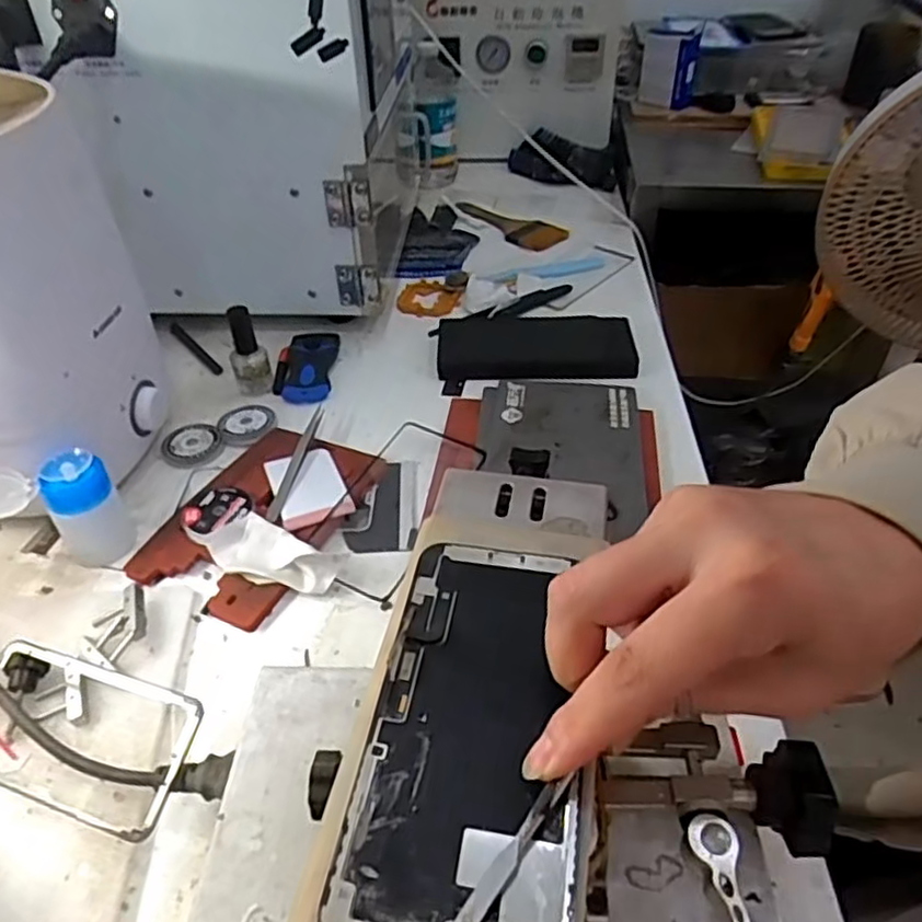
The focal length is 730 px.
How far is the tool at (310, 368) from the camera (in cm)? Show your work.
Edge pixels: (307, 333), (307, 405)
Actual size across the view ≈ 6.5 cm
Apparent size = 405 − 333 = 72 px
Depth = focal length × actual size / apparent size = 730 × 6.5 / 72 = 65.9 cm
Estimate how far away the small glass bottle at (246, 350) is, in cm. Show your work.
Edge pixels: (232, 306), (260, 394)
Actual size across the view ≈ 8.0 cm
Apparent size = √((260 − 232)² + (394 − 306)²) = 92 px
Depth = focal length × actual size / apparent size = 730 × 8.0 / 92 = 63.5 cm
